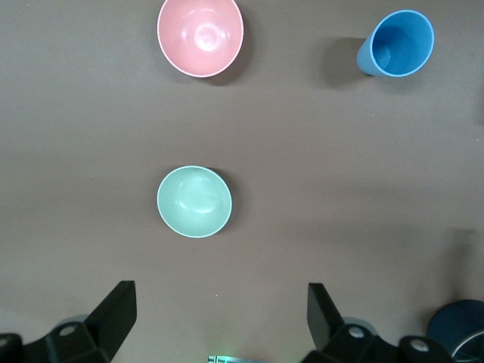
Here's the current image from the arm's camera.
Determine the physical width of the green bowl.
About 5.4 inches

How far off is the green bowl from whoever took this picture?
About 22.5 inches

